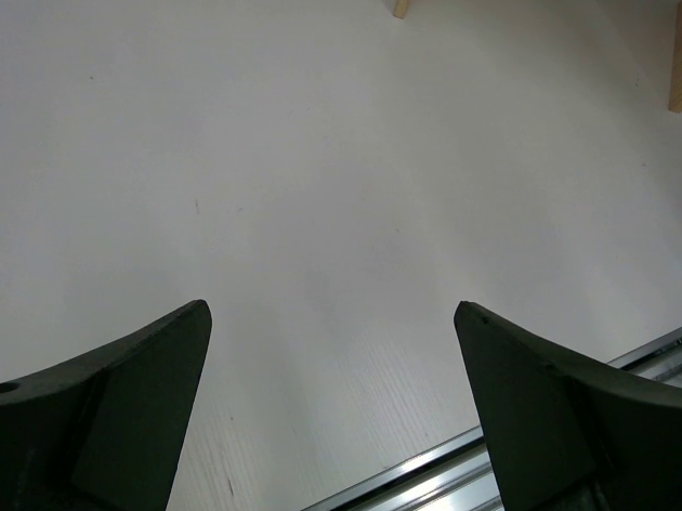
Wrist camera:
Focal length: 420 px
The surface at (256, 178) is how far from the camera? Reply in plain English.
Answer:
The depth is 47.0 cm.
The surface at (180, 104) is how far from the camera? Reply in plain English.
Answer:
The depth is 49.0 cm.
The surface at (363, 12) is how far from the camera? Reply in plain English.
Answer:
The depth is 55.6 cm.
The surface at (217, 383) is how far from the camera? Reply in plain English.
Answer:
The depth is 40.1 cm.
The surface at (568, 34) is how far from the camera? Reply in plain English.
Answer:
The depth is 57.5 cm.
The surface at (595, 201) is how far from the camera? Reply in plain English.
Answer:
The depth is 49.8 cm.
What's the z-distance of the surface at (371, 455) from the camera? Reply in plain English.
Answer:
I'd estimate 39.4 cm.
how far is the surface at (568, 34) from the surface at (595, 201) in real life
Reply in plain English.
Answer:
It's about 25.3 cm.
